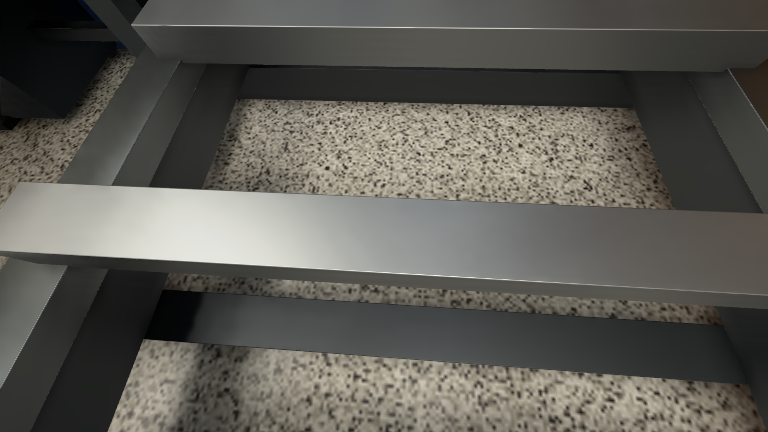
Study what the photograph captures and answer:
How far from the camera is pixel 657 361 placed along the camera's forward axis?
1.681 ft

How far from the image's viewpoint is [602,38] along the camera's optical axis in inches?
19.48

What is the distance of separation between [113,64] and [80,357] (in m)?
1.231

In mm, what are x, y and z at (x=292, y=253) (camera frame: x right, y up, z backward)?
(-109, -45, -329)

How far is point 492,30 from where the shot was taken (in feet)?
1.623

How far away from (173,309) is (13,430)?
241 millimetres

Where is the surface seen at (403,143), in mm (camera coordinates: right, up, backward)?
(64, 238, -902)

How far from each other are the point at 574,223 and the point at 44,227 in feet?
2.191

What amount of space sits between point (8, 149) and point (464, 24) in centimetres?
150.7

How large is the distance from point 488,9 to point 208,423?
1.025 meters

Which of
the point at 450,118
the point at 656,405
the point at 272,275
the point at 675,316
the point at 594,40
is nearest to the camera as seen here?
the point at 272,275

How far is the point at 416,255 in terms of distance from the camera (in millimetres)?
323

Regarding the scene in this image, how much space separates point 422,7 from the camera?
0.523 metres

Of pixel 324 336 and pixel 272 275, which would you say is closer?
pixel 272 275

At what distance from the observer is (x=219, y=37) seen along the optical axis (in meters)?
0.540

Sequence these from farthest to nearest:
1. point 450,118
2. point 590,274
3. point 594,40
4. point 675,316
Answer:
1. point 450,118
2. point 675,316
3. point 594,40
4. point 590,274

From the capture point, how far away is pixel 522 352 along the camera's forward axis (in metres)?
0.525

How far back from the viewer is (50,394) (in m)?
0.408

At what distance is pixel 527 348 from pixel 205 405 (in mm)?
703

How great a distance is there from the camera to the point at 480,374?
625 mm

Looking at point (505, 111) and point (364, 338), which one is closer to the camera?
point (364, 338)

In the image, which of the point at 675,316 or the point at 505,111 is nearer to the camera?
the point at 675,316

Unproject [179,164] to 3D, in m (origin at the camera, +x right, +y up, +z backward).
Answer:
(-0.465, 0.117, -0.625)
